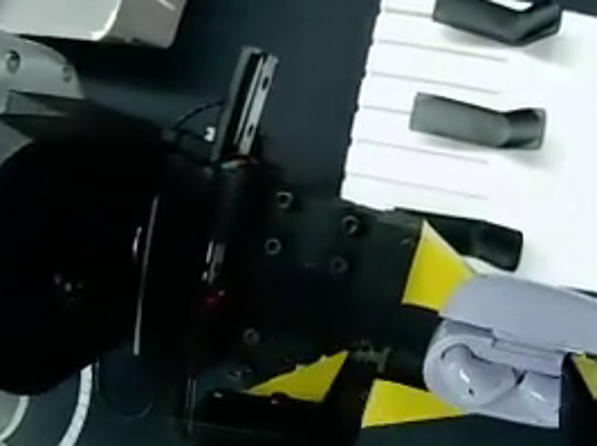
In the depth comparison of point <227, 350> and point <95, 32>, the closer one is point <227, 350>.
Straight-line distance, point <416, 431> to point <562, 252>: 0.147 meters.
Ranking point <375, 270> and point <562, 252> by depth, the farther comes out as point <562, 252>.
